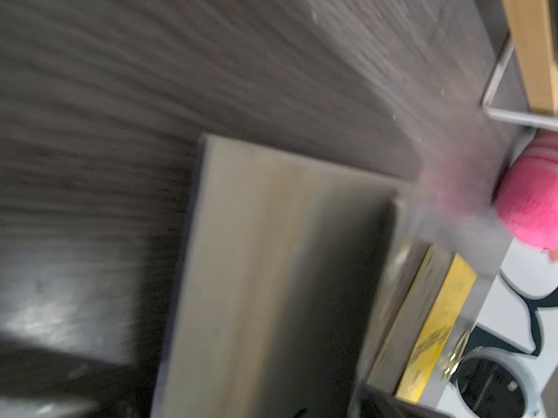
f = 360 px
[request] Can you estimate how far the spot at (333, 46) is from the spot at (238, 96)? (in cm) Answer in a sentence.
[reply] The distance of the spot at (238, 96) from the spot at (333, 46) is about 3.7 centimetres.
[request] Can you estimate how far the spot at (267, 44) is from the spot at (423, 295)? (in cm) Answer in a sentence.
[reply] The distance of the spot at (423, 295) from the spot at (267, 44) is about 21.7 centimetres.
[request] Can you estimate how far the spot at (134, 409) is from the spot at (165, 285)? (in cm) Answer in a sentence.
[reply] The distance of the spot at (165, 285) from the spot at (134, 409) is about 3.3 centimetres.
